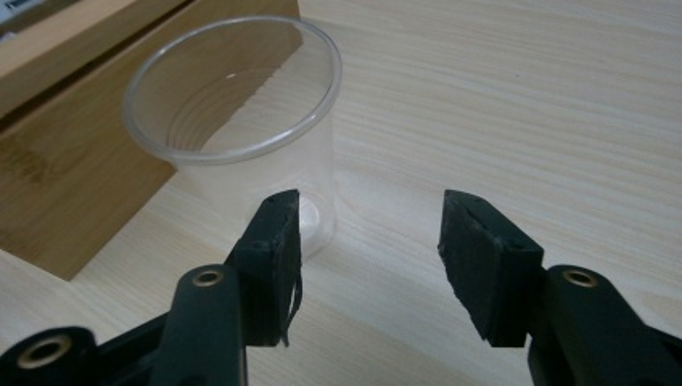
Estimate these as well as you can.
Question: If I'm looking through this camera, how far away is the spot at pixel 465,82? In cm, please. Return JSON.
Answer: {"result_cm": 24.3}

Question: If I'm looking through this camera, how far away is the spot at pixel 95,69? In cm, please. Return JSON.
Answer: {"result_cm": 15.3}

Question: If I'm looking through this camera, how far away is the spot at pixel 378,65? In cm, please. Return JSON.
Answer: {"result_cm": 26.2}

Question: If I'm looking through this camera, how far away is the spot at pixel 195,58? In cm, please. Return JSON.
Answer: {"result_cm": 13.0}

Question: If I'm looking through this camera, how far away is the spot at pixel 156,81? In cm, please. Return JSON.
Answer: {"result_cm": 12.1}

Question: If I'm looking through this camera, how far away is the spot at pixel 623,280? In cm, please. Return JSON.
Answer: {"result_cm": 15.7}

